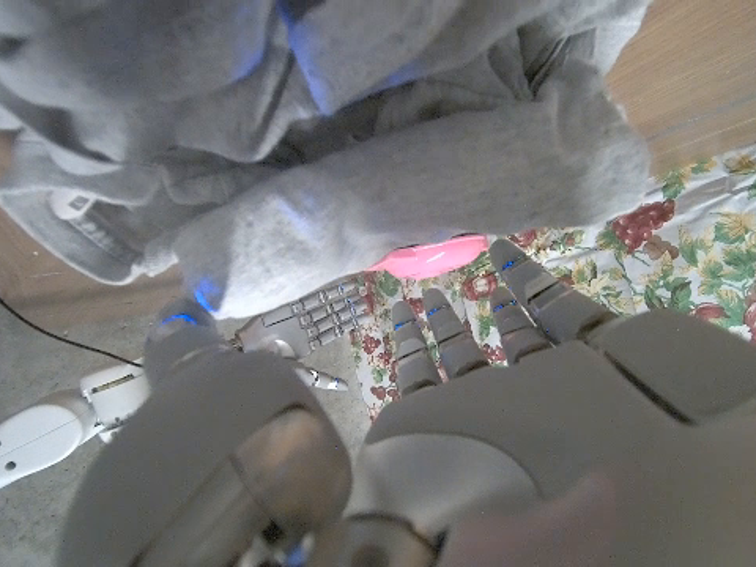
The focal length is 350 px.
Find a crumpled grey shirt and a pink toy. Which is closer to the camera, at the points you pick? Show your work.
Crumpled grey shirt: at (381, 142), depth ≈ 11.5 cm
Pink toy: at (430, 257), depth ≈ 37.4 cm
Compare the depths: 11.5 < 37.4
Closer: crumpled grey shirt
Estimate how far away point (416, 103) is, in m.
0.115
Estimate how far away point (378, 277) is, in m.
1.120
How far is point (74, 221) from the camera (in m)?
0.162
